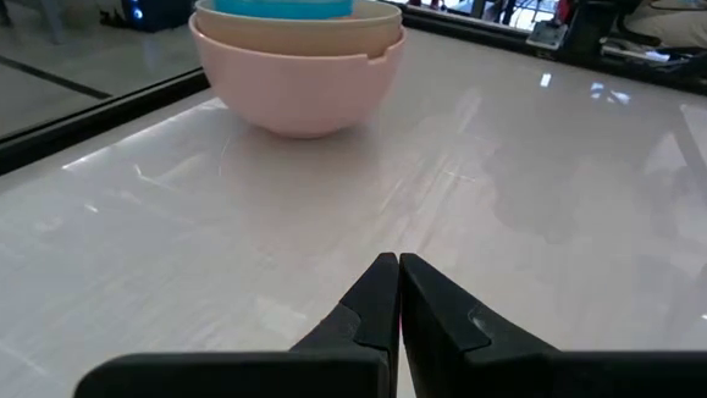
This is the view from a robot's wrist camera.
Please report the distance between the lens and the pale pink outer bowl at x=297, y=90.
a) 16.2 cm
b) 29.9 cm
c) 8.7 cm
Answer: b) 29.9 cm
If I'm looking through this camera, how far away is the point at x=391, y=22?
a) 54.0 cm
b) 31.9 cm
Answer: b) 31.9 cm
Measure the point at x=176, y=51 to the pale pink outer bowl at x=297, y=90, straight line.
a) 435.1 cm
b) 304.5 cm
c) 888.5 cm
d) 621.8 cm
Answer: b) 304.5 cm
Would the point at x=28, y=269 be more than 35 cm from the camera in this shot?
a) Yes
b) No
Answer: b) No
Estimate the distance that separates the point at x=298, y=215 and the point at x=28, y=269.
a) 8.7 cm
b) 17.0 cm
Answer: b) 17.0 cm
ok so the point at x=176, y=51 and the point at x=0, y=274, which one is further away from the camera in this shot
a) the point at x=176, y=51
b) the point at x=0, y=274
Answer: a) the point at x=176, y=51
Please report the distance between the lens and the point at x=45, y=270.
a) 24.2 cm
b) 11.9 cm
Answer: a) 24.2 cm
